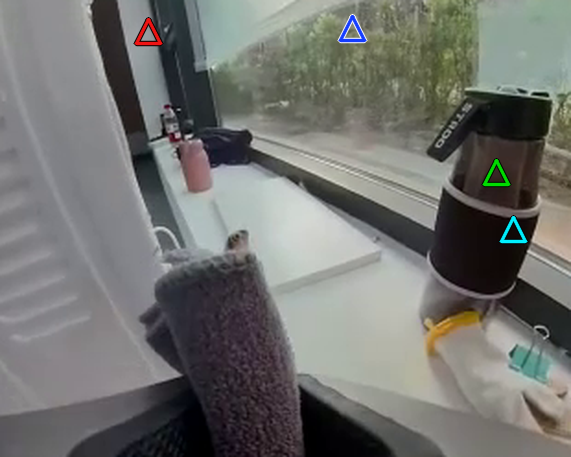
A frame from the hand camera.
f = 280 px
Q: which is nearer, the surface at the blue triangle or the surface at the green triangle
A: The surface at the green triangle.
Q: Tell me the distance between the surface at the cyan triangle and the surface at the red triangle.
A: About 253 cm.
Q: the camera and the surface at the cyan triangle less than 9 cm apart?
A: Nope.
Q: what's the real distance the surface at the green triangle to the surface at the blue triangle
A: About 49 cm.
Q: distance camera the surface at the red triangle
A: About 179 cm.
